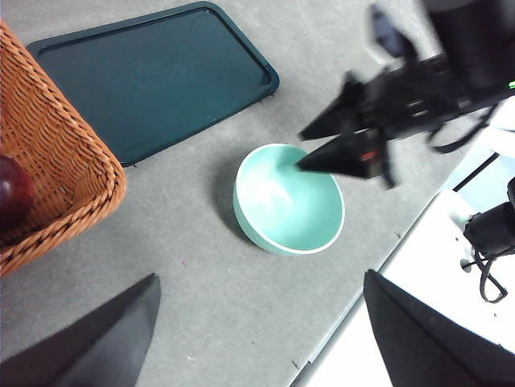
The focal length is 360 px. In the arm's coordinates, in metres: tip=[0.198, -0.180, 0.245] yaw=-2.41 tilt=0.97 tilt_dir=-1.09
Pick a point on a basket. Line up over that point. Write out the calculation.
Basket: at (77, 175)
Where the gripper would land: (171, 368)
Offset right in the picture ≈ -0.102 m
Offset up in the picture ≈ 0.139 m
Picture right, in the arm's axes = (cos(yaw), sin(yaw)) = (cos(-2.41), sin(-2.41)) = (-0.744, -0.668)
Picture up, in the arm's axes = (-sin(yaw), cos(yaw)) = (0.668, -0.744)
Move = offset right * picture right + offset up * picture up = -0.102 * (-0.744, -0.668) + 0.139 * (0.668, -0.744) = (0.169, -0.035) m
Target = tip + move = (0.198, -0.180) + (0.169, -0.035) = (0.367, -0.215) m
Length of the move = sqrt(0.169^2 + (-0.035)^2) = 0.173 m
Lined up before moving (within 0.02 m)? 0.173 >= 0.02, so no
